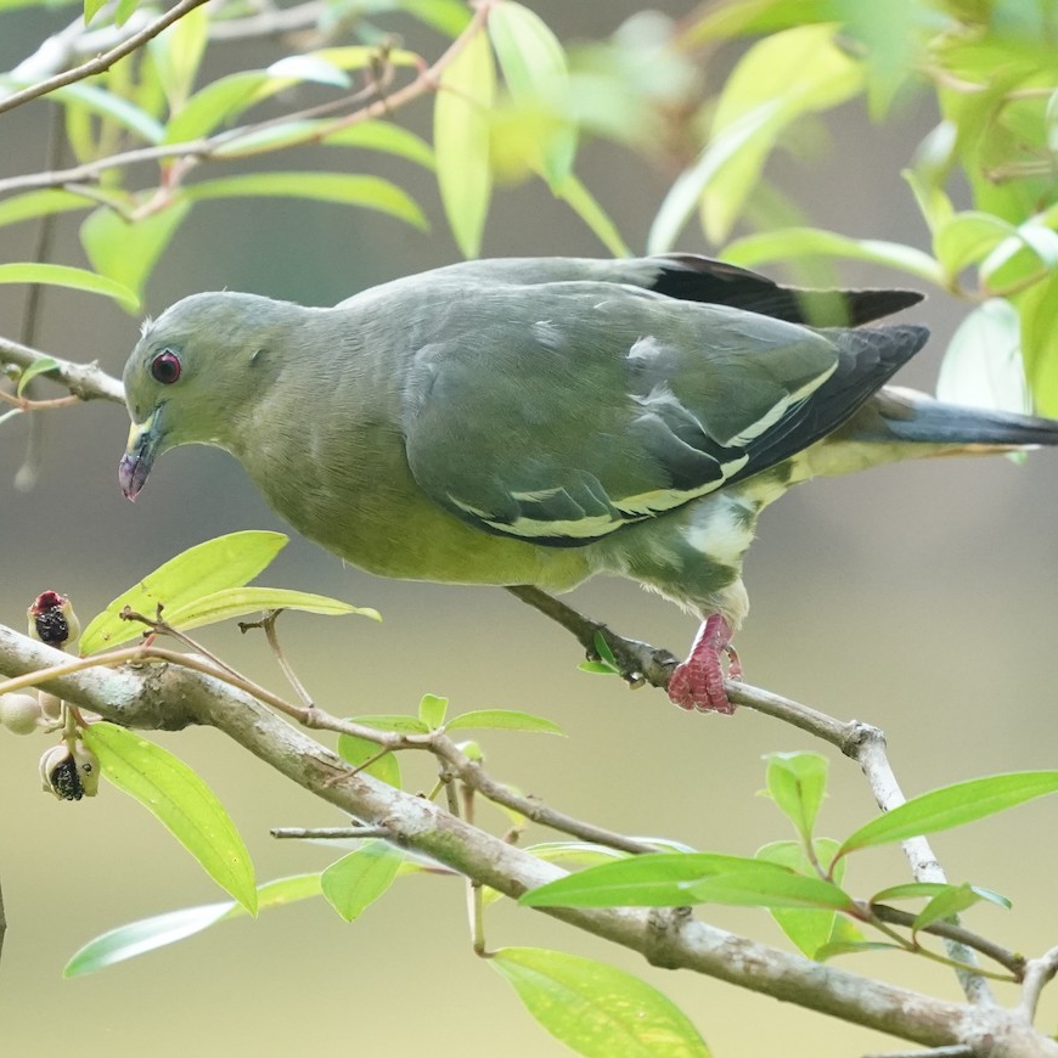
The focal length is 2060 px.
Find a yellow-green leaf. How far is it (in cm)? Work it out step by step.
Location: (465, 141)
Endpoints: (465, 255), (473, 37)
Span in the image = sqrt((473 - 465)^2 + (255 - 37)^2) = 218 px
Actual span: about 6.5 cm
Depth = focal length * actual span / span in the image = 2060 * 6.5 / 218 = 61.4 cm
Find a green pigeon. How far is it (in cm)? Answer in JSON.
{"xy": [550, 422], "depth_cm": 63.2}
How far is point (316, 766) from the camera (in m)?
0.458
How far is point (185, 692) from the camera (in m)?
0.470
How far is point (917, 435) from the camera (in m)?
0.678
